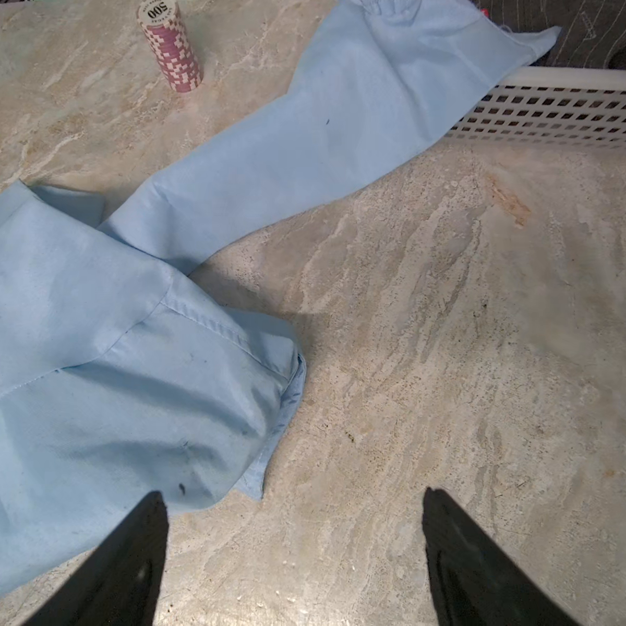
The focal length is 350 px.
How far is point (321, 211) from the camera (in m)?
0.33
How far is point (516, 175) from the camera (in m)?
0.32
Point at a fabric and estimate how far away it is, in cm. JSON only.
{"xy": [61, 385], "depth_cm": 23.1}
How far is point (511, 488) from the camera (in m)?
0.26
